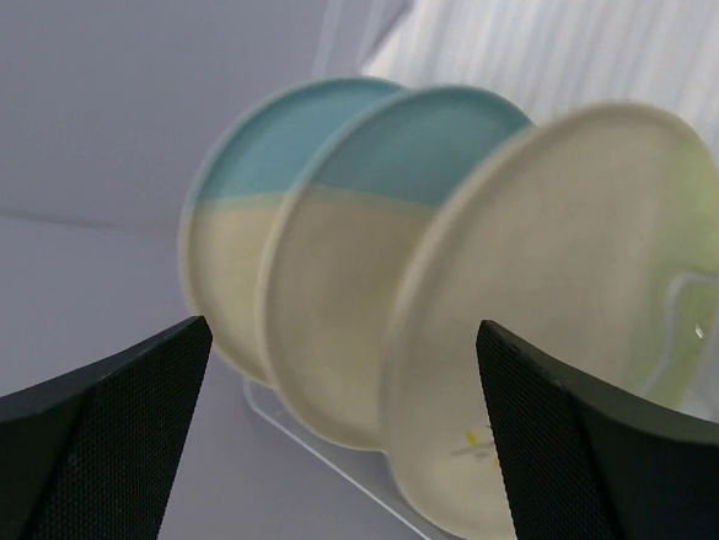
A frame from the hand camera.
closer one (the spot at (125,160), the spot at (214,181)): the spot at (214,181)
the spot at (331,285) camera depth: 0.210 meters
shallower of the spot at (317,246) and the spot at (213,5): the spot at (317,246)
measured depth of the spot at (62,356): 0.288 meters
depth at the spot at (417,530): 0.366 meters
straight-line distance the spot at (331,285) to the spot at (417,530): 0.255 meters
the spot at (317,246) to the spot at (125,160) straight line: 0.229 meters
